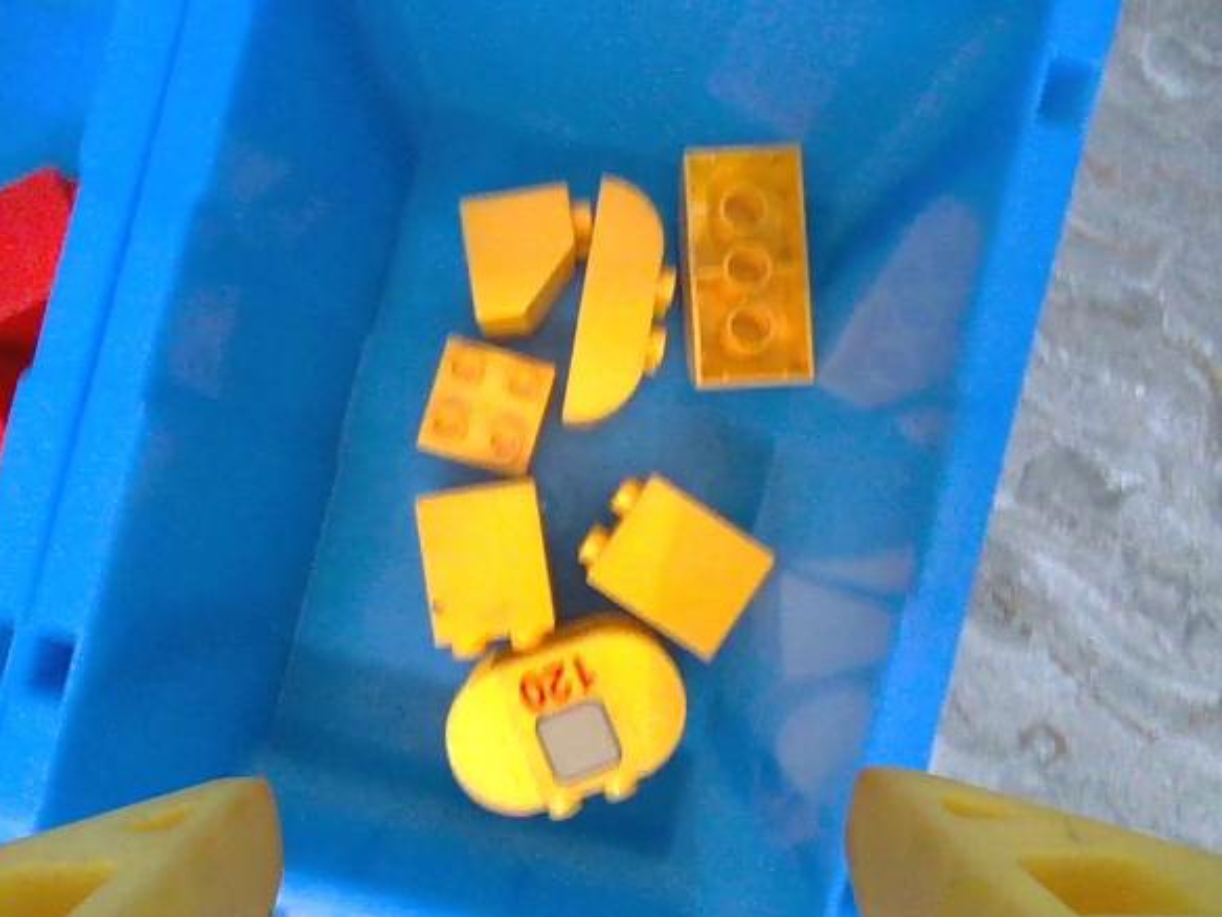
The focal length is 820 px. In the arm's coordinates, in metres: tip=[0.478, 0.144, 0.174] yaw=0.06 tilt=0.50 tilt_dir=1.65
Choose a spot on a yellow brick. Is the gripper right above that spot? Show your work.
Yellow brick: pixel (750, 312)
Where the gripper would land: (568, 669)
Error right in the image ≈ 0.051 m
Error up in the image ≈ 0.094 m
Image right, in the arm's axes = (cos(yaw), sin(yaw)) = (cos(0.06), sin(0.06)) = (0.998, 0.060)
Image up, in the arm's axes = (-sin(yaw), cos(yaw)) = (-0.060, 0.998)
Move = error right * image right + error up * image up = 0.051 * (0.998, 0.060) + 0.094 * (-0.060, 0.998) = (0.045, 0.097) m
Target = tip + move = (0.478, 0.144) + (0.045, 0.097) = (0.523, 0.241) m
Distance to move = sqrt(0.045^2 + 0.097^2) = 0.107 m
Lined up (within 0.02 m)? 0.107 >= 0.02, so no
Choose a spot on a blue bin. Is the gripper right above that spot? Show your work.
Blue bin: pixel (220, 618)
Where the gripper would land: (568, 669)
Error right in the image ≈ -0.081 m
Error up in the image ≈ 0.017 m
Image right, in the arm's axes = (cos(yaw), sin(yaw)) = (cos(0.06), sin(0.06)) = (0.998, 0.060)
Image up, in the arm's axes = (-sin(yaw), cos(yaw)) = (-0.060, 0.998)
Move = error right * image right + error up * image up = -0.081 * (0.998, 0.060) + 0.017 * (-0.060, 0.998) = (-0.082, 0.012) m
Target = tip + move = (0.478, 0.144) + (-0.082, 0.012) = (0.396, 0.156) m
Distance to move = sqrt((-0.082)^2 + 0.012^2) = 0.083 m
Lined up (within 0.02 m)? 0.083 >= 0.02, so no
